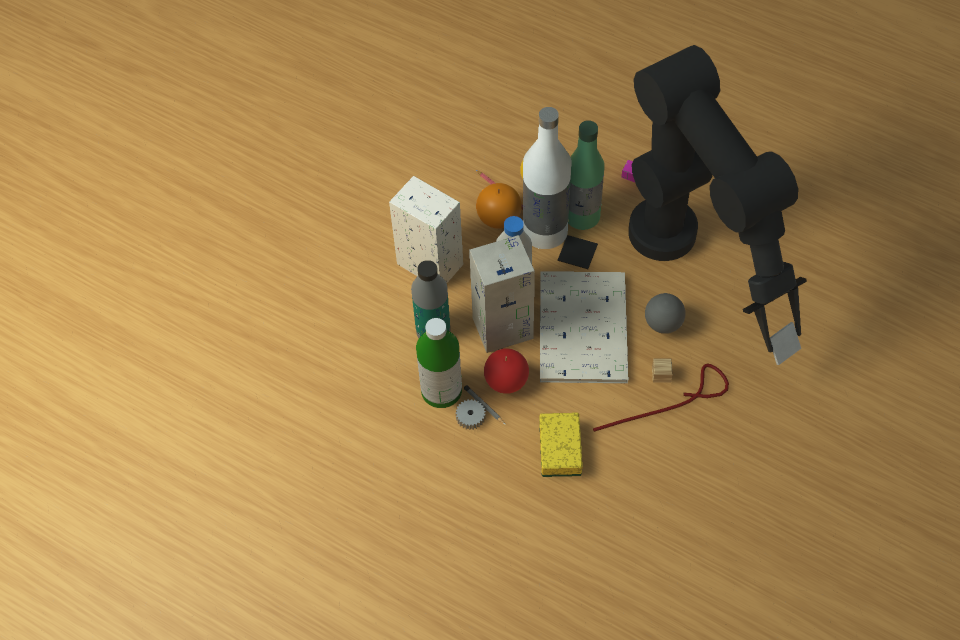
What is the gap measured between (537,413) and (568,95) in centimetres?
64.9

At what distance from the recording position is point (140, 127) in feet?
8.247

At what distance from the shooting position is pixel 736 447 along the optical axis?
7.067 feet

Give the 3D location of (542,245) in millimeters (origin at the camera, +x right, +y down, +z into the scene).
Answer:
(104, -124, 2347)

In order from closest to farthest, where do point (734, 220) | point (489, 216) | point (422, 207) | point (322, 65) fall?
1. point (734, 220)
2. point (422, 207)
3. point (489, 216)
4. point (322, 65)

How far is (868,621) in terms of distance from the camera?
200.5cm

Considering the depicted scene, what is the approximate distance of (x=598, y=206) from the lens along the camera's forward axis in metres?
2.338

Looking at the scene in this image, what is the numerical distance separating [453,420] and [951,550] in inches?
30.07

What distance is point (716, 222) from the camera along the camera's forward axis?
93.59 inches

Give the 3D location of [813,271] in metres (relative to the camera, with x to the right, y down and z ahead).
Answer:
(0.550, -0.080, 2.321)

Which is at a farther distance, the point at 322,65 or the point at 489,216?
the point at 322,65

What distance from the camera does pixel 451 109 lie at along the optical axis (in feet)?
8.269

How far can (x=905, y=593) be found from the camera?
202.5 centimetres

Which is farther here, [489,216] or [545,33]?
[545,33]

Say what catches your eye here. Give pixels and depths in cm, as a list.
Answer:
- book [583, 327]: 225.8 cm
- sponge [560, 444]: 212.8 cm

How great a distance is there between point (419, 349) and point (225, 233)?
0.489m

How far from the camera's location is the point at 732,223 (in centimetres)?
204.6

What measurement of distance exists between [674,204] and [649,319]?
0.616 feet
